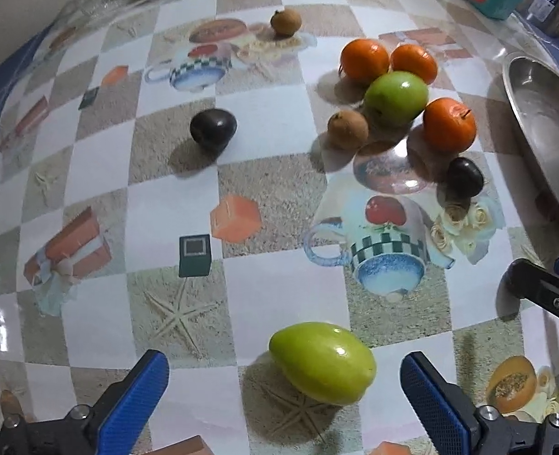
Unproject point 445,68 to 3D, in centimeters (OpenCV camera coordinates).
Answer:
(14.9, -15.4, 19.8)

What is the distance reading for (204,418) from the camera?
5.31 inches

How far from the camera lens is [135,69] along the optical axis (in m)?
0.210

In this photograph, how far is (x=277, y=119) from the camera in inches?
7.26

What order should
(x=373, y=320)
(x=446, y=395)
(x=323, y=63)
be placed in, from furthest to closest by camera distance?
1. (x=323, y=63)
2. (x=373, y=320)
3. (x=446, y=395)

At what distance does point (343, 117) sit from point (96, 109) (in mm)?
211

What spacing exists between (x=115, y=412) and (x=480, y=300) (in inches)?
7.94

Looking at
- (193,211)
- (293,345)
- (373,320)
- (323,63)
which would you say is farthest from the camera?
(323,63)

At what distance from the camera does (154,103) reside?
0.642ft

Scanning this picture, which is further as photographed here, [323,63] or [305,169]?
[323,63]

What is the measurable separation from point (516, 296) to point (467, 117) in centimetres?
12.4

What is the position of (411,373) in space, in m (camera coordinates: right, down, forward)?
(0.052, 0.055, 0.090)

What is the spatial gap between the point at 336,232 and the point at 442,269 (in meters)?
0.072

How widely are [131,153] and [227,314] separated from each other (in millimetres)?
138

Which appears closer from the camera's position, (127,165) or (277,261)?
(277,261)

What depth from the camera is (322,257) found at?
0.517 feet

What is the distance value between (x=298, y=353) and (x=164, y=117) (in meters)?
0.186

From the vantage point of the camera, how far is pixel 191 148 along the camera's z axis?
0.596 feet

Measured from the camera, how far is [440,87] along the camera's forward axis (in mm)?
191

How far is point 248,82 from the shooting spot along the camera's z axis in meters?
0.195

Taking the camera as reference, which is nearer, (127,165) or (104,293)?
(104,293)

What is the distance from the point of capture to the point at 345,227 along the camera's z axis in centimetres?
16.2

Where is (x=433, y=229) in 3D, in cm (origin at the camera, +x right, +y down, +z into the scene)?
(9.8, -0.2, 16.0)
